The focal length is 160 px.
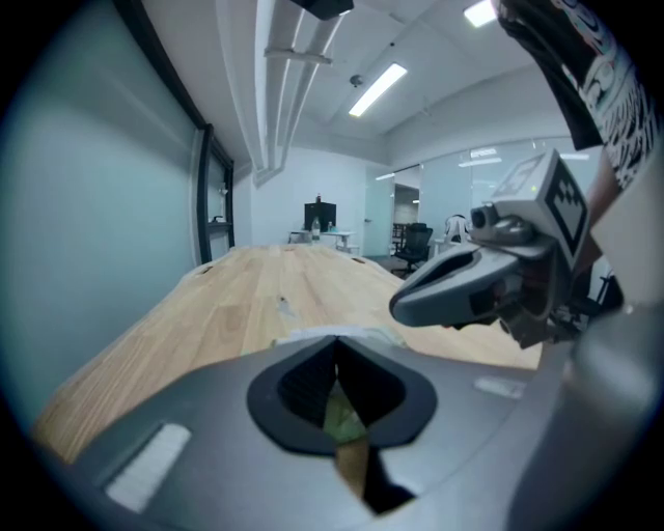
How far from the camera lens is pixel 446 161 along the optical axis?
7.922 feet

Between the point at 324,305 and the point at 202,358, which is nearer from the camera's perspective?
the point at 202,358

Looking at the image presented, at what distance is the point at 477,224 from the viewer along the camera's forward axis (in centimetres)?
11.9

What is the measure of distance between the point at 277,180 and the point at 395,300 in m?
3.439

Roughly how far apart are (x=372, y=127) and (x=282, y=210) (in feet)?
10.500

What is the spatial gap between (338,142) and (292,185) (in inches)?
61.38

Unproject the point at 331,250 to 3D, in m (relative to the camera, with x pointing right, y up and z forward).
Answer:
(-0.024, 0.060, 1.021)

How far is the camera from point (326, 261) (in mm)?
721

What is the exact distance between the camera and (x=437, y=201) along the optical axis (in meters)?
2.779

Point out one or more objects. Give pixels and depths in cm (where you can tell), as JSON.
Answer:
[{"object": "long wooden table", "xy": [259, 290], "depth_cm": 38.7}, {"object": "pack", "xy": [324, 333]}]

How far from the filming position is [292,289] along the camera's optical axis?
1.337 ft

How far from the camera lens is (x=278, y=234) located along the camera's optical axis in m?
3.119

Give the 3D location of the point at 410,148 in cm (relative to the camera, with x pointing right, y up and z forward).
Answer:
(180.6, 267.3, 310.7)

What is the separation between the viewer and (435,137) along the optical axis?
2.452m

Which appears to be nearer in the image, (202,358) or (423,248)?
(202,358)

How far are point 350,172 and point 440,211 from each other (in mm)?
2186

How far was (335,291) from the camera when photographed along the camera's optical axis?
40.3 cm

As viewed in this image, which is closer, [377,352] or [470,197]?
[377,352]
